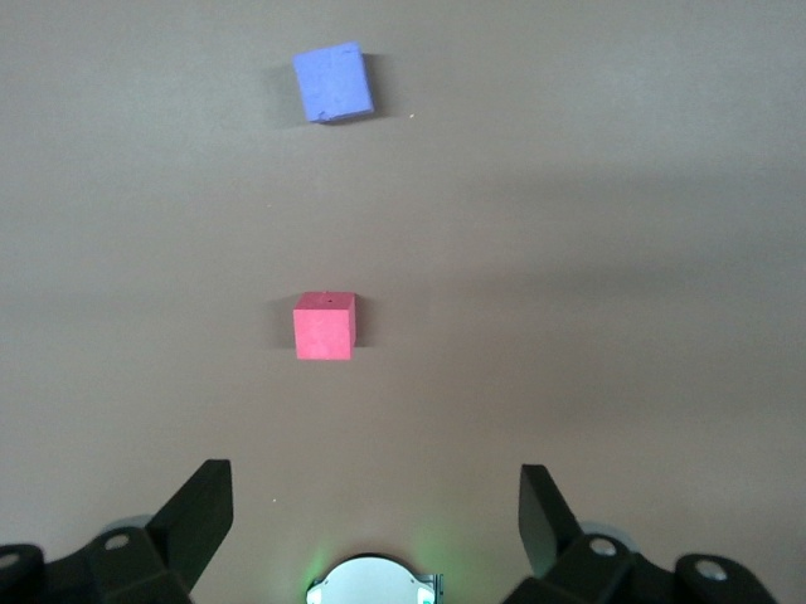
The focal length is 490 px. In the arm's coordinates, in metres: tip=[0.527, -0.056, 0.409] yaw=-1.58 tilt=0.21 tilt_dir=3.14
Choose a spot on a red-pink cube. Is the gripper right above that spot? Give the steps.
Red-pink cube: at (323, 313)
Going straight down, the gripper lands at: (396, 257)
Error right in the picture: about -0.079 m
Error up in the picture: about -0.050 m
Picture right, in the arm's axes = (cos(yaw), sin(yaw)) = (cos(-1.58), sin(-1.58)) = (-0.009, -1.000)
Picture up, in the arm's axes = (-sin(yaw), cos(yaw)) = (1.000, -0.009)
Move = error right * picture right + error up * picture up = -0.079 * (-0.009, -1.000) + (-0.050) * (1.000, -0.009) = (-0.049, 0.079) m
Target = tip + move = (0.527, -0.056) + (-0.049, 0.079) = (0.478, 0.023) m
Distance to move = sqrt((-0.049)^2 + 0.079^2) = 0.093 m
Lined up (within 0.02 m)? 0.093 >= 0.02, so no
